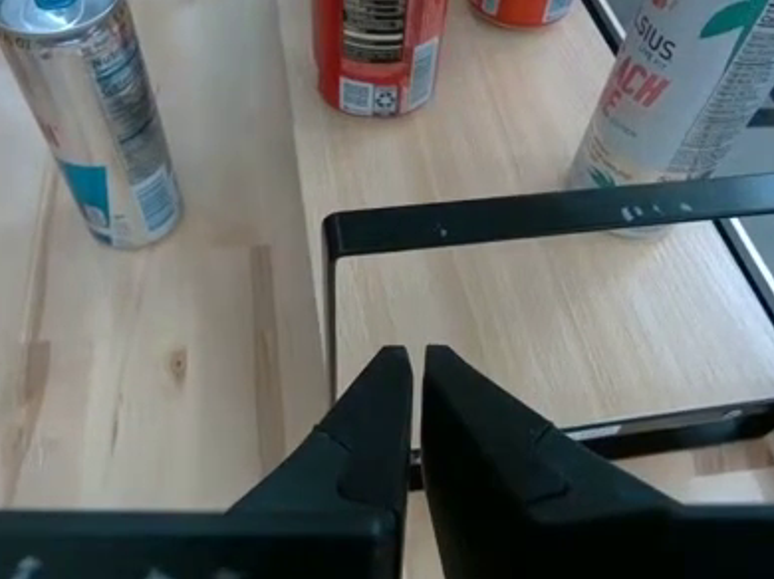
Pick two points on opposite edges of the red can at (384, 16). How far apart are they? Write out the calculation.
Actual size ≈ 5.9 cm
Opposite edges: (314, 16), (443, 16)
Apparent size = 443 − 314 = 129 px
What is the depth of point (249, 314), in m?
0.323
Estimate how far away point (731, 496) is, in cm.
27.8
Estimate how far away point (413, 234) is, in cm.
12.9
